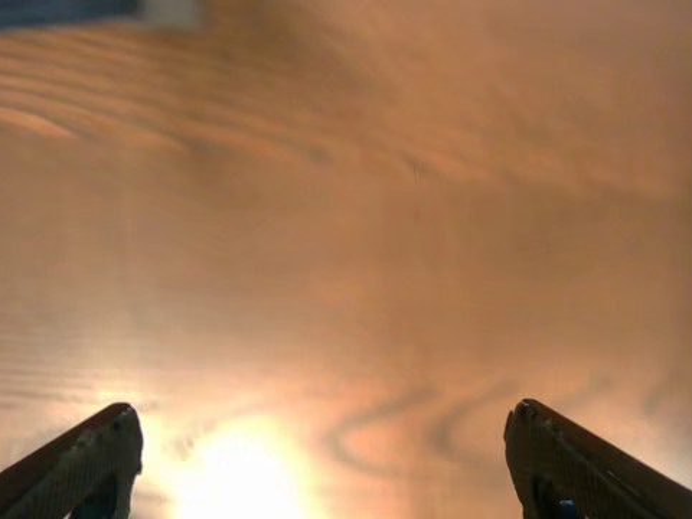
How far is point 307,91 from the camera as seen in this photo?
0.360 metres

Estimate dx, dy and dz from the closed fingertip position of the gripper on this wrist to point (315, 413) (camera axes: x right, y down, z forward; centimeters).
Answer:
(-1.9, 8.6, 27.0)

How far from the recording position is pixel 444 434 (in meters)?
0.404

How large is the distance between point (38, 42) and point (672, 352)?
0.623 metres

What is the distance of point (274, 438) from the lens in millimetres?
354

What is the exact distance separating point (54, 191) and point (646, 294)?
0.535 metres

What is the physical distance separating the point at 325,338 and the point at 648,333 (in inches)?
13.45

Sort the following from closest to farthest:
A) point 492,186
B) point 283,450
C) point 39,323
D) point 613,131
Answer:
point 39,323 < point 283,450 < point 492,186 < point 613,131

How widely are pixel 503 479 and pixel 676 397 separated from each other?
221 millimetres

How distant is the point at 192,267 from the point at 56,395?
12.3 centimetres

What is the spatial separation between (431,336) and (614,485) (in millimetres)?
338

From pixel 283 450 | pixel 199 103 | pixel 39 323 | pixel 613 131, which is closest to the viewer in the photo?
pixel 39 323

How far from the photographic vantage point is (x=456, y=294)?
1.335 ft

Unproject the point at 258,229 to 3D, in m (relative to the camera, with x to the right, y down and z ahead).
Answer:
(-0.066, -0.022, 0.349)

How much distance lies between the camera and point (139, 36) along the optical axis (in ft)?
1.044

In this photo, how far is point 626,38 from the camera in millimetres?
468

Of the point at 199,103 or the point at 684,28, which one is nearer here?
the point at 199,103

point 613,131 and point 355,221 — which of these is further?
point 613,131

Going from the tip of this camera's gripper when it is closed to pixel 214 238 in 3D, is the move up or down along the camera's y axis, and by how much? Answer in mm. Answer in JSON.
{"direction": "up", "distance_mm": 49}

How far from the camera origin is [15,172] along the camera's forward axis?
0.964 ft

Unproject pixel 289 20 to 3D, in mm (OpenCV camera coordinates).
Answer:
(-44, -182, 354)

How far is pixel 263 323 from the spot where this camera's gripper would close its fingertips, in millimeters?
262

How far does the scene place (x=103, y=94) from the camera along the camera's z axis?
0.311m

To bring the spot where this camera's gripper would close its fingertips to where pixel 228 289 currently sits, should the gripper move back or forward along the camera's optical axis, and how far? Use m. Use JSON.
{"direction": "forward", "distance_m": 0.247}

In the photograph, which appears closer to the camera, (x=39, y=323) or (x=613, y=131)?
(x=39, y=323)

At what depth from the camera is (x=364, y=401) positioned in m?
0.379

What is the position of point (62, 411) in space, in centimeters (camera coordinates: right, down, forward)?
(-19.1, 10.3, 30.4)
